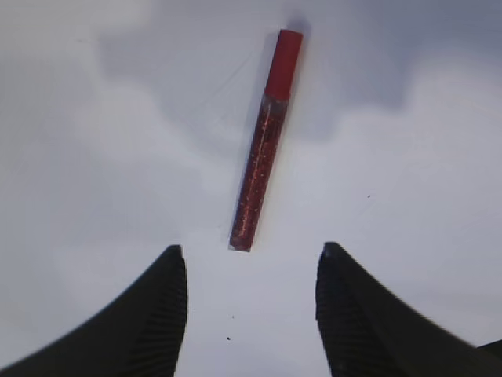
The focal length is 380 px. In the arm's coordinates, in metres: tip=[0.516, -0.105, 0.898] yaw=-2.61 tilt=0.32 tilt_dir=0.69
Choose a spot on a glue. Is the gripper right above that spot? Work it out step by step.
Glue: at (263, 150)
Going straight down, the gripper lands at: (305, 136)
Gap right in the image: about -0.021 m
Gap up in the image: about -0.006 m
Image right, in the arm's axes = (cos(yaw), sin(yaw)) = (cos(-2.61), sin(-2.61)) = (-0.862, -0.507)
Image up, in the arm's axes = (-sin(yaw), cos(yaw)) = (0.507, -0.862)
Move = gap right * image right + gap up * image up = -0.021 * (-0.862, -0.507) + (-0.006) * (0.507, -0.862) = (0.015, 0.016) m
Goal = tip + move = (0.516, -0.105) + (0.015, 0.016) = (0.531, -0.089) m
Distance to move = sqrt(0.015^2 + 0.016^2) = 0.022 m
Lined up (within 0.02 m)? 0.022 >= 0.02, so no
